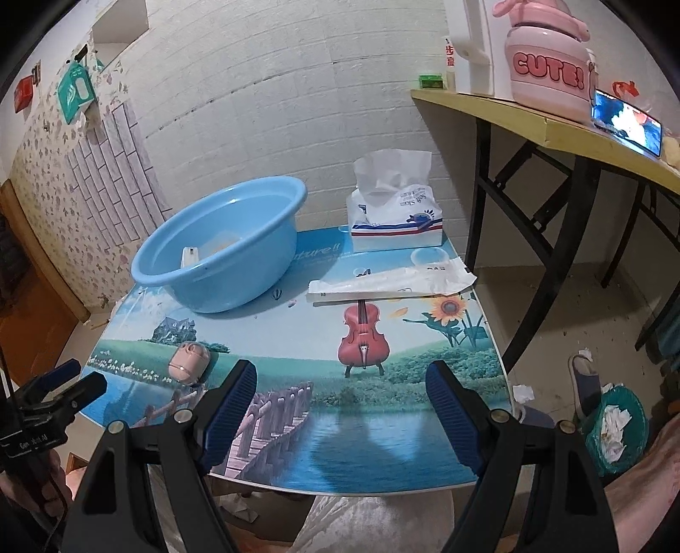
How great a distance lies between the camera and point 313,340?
248mm

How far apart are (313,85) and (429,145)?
369mm

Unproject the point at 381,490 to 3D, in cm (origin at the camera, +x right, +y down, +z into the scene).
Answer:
(2.7, 13.5, 13.9)

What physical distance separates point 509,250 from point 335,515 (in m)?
1.020

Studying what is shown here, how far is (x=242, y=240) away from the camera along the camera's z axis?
8.57 inches

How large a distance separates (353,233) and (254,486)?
29.2 cm

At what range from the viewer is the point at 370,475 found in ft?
0.487

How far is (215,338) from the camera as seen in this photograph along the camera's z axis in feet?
0.884

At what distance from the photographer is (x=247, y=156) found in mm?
687

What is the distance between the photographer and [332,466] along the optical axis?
0.157 metres

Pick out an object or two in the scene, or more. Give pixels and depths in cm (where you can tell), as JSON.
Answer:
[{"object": "pink earbud case", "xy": [188, 357], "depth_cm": 22.1}, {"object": "long white wrapper", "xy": [391, 285], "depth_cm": 26.7}, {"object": "tissue pack", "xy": [395, 212], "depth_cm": 31.9}, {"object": "green bin", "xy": [616, 430]}, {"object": "pink jar", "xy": [548, 55]}, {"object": "yellow side table", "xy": [552, 127]}]

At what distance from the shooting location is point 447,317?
24.0cm

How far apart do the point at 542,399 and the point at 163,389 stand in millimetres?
941

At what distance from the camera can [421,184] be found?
30.6cm

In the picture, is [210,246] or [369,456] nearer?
[369,456]

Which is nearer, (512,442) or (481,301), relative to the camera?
(512,442)

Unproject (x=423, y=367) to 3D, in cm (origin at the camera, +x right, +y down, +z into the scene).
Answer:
(7.0, 6.4, 20.6)

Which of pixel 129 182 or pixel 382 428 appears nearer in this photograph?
pixel 382 428
